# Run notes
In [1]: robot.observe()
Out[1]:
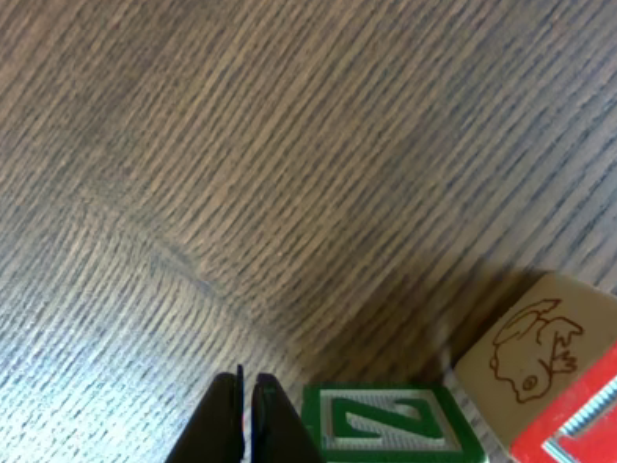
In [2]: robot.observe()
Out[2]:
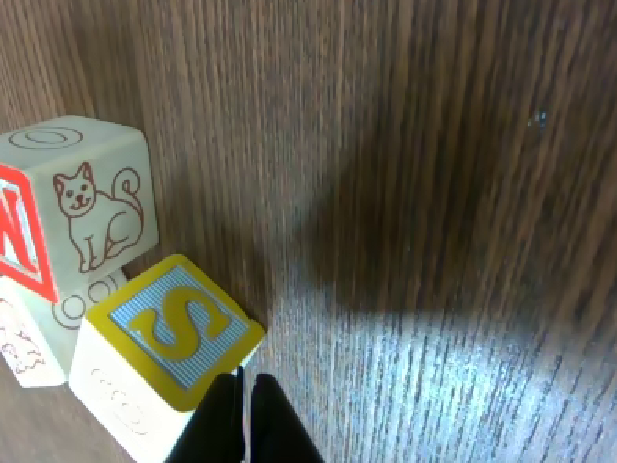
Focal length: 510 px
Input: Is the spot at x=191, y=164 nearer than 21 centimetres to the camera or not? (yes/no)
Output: Yes.
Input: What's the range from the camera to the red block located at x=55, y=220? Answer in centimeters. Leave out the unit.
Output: 9.4
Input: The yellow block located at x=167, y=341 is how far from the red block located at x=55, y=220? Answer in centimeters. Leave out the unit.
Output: 3.3
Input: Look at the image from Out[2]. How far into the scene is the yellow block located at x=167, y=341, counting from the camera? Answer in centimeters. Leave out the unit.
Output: 10.3
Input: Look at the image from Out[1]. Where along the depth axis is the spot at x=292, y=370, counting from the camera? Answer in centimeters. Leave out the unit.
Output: 11.2
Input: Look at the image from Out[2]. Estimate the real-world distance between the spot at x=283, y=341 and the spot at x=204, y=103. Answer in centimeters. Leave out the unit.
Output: 5.5
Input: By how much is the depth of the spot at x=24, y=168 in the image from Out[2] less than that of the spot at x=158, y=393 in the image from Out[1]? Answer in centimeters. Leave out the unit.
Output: 2.5
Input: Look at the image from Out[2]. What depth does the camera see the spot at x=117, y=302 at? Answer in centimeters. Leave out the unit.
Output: 10.4
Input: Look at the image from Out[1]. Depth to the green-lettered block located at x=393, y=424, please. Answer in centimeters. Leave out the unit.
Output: 9.8
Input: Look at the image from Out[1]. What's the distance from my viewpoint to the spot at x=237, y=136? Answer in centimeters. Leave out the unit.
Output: 10.5
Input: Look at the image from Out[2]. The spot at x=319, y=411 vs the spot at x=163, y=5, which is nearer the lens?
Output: spot at x=163, y=5
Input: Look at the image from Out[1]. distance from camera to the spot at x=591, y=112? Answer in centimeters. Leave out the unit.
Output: 10.4
